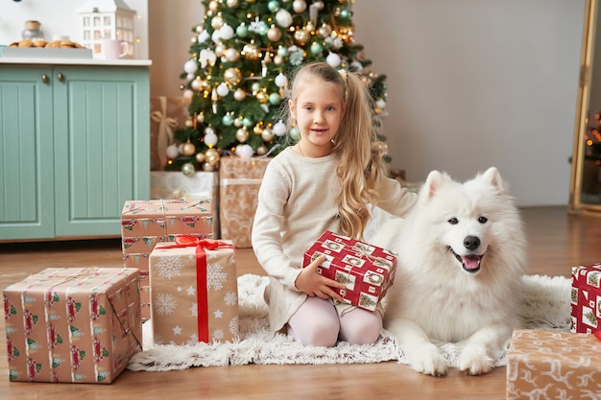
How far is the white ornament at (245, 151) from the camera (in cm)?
376.0
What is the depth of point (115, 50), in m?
3.600
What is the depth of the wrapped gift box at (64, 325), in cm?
172.2
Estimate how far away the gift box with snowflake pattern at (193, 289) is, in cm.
196.5
